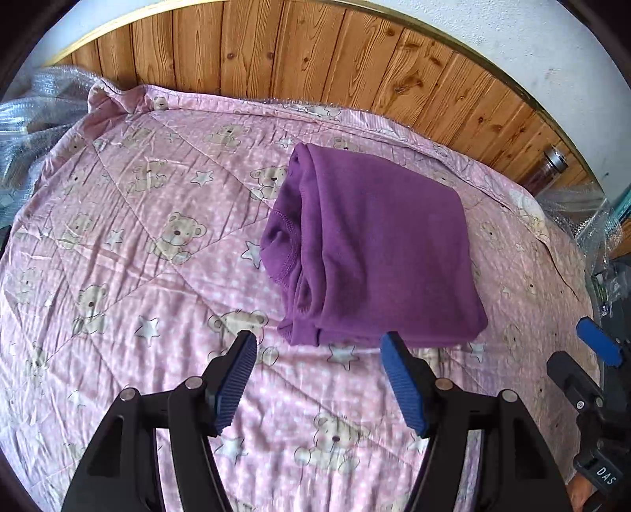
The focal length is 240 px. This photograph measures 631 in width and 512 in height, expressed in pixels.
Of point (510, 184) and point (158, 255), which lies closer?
point (158, 255)

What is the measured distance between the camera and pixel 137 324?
0.572 ft

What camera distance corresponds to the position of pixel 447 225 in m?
0.241

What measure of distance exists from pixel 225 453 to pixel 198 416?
14.2 centimetres

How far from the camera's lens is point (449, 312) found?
203 mm

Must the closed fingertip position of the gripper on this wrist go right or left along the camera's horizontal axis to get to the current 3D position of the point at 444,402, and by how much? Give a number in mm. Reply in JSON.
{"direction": "right", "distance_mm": 42}

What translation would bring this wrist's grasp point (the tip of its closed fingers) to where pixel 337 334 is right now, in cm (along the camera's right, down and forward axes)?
(1.6, 1.5, 5.4)

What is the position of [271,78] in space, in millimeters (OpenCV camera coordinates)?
(-77, -321, 305)

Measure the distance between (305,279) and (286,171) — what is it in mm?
168

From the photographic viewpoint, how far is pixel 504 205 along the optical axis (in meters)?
0.378

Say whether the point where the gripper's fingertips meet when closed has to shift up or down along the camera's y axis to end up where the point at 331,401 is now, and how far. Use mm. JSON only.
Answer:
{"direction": "down", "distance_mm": 76}

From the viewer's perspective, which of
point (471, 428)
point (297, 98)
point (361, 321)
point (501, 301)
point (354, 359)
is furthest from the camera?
point (297, 98)

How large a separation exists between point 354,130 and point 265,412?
0.394 metres

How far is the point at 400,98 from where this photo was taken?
1.067 ft

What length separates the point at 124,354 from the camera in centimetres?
15.9

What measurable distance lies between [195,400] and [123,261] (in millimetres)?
216

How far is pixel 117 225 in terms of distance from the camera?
20.8 centimetres

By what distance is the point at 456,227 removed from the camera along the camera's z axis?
0.800ft

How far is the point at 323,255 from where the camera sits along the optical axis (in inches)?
7.07

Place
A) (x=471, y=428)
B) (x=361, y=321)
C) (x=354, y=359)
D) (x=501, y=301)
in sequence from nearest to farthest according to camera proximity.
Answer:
(x=471, y=428) → (x=361, y=321) → (x=354, y=359) → (x=501, y=301)

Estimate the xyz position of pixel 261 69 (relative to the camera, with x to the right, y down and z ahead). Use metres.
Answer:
(-0.091, -0.329, 0.286)

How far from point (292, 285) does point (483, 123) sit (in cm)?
48.5

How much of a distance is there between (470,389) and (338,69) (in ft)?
1.588

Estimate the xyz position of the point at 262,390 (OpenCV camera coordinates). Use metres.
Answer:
(-0.044, 0.098, 0.177)

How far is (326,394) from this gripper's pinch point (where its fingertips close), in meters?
0.089

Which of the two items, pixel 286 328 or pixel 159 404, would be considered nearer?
pixel 159 404

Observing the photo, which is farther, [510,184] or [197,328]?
[510,184]
